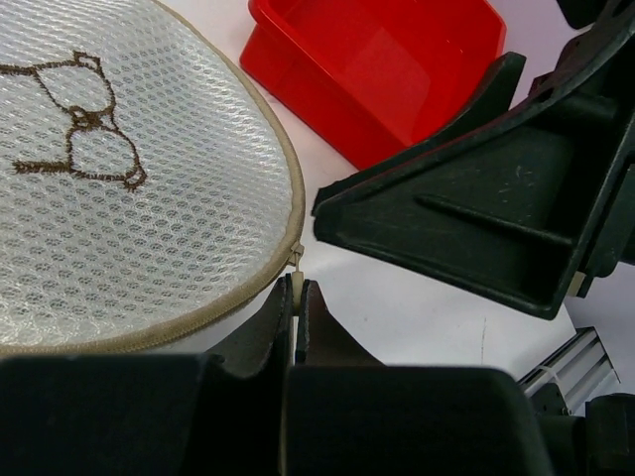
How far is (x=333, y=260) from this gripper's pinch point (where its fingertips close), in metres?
0.23

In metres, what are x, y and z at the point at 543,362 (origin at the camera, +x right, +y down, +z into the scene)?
(0.307, 0.165, 0.520)

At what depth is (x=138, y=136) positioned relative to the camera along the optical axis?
142 millimetres

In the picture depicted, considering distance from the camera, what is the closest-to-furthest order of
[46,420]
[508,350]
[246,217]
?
1. [46,420]
2. [246,217]
3. [508,350]

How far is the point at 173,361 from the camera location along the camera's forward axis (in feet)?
0.11

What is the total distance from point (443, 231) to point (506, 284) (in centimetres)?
2.8

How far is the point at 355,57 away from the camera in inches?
20.03

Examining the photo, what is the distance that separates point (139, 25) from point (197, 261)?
0.10 m

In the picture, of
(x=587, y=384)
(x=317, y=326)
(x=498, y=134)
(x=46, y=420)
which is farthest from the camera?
(x=587, y=384)

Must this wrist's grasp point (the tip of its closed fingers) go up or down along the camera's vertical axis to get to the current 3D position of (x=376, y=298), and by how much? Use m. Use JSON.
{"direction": "down", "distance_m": 0.041}

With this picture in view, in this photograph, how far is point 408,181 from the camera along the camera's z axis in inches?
5.02

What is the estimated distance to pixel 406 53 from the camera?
1.918 ft

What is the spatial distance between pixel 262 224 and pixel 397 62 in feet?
1.66

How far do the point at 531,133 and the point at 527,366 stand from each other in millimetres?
469

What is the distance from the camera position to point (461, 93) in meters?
0.59

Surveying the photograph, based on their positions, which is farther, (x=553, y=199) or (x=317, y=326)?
(x=553, y=199)

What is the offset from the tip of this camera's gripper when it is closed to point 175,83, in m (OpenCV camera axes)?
(-0.052, -0.082, 0.008)

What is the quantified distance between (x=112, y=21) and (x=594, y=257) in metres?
0.20

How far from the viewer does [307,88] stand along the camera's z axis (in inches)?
14.51

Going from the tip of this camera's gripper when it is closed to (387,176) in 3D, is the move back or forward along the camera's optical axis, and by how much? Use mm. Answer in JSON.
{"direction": "back", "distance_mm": 22}

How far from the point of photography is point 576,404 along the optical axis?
0.53m

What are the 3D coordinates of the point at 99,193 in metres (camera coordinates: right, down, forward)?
(-0.072, -0.016, 0.129)

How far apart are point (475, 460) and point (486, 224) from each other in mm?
111

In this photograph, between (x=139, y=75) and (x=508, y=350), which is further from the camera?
(x=508, y=350)

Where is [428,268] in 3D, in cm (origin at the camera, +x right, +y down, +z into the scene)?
(3.7, 0.9, 13.0)

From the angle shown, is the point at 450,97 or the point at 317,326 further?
the point at 450,97

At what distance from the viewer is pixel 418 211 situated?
129 millimetres
